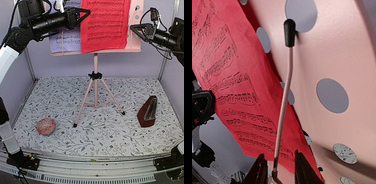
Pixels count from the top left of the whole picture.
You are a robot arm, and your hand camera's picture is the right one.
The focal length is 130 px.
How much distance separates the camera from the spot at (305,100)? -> 8.1 centimeters
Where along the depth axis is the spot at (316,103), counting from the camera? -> 7.5 centimeters
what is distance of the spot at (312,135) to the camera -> 9.5 centimeters
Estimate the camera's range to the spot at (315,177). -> 5.8 centimeters
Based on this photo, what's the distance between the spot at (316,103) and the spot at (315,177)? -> 4.2 centimeters
